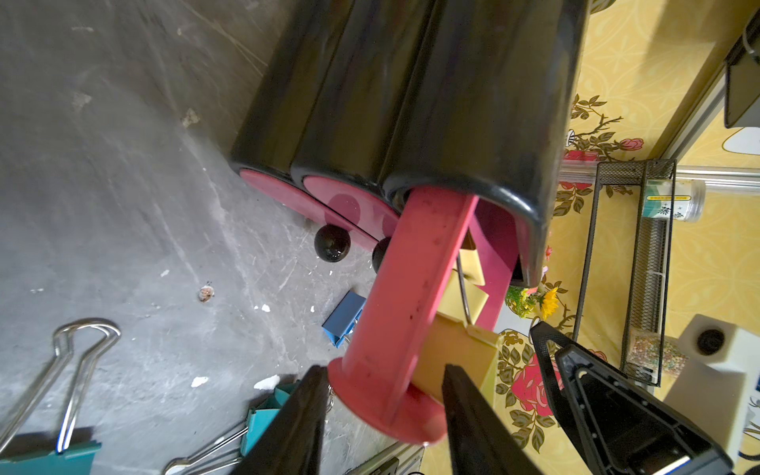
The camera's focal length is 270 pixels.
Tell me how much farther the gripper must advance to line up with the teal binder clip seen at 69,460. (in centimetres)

0.5 cm.

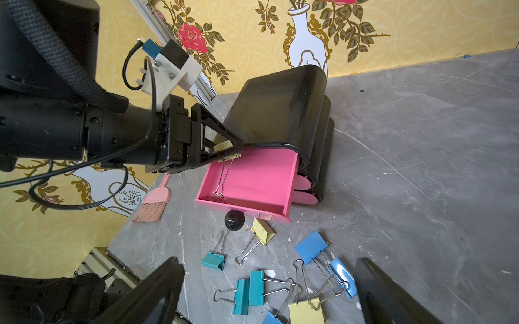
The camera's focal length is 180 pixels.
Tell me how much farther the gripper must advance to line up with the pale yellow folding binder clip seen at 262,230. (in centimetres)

21.9 cm.

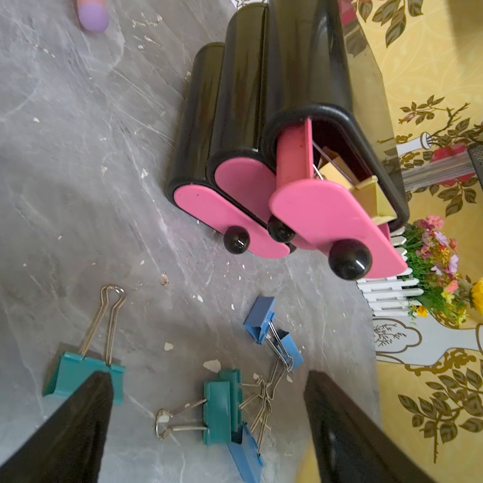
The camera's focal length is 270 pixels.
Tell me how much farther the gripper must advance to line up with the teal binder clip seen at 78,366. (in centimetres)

6.9 cm.

